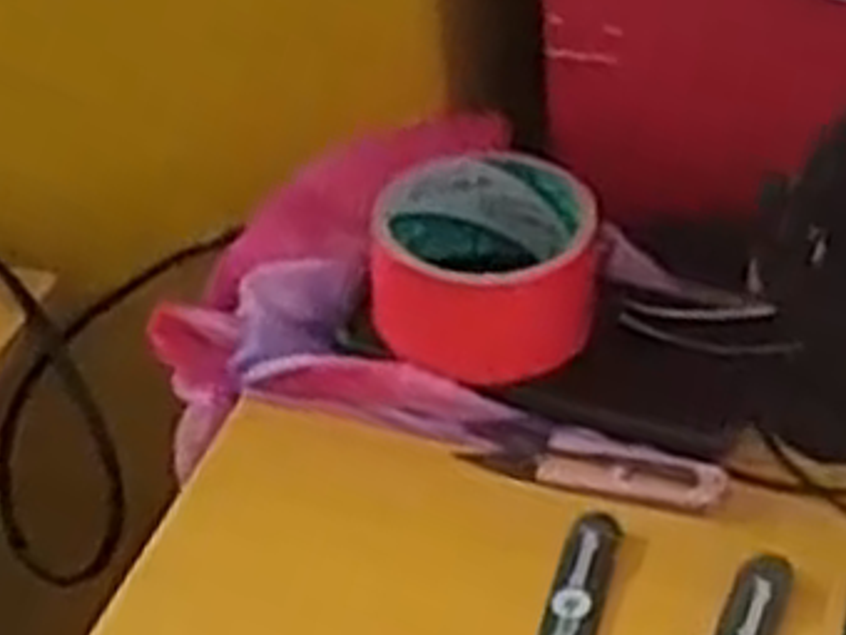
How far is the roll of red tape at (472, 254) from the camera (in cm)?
69.1
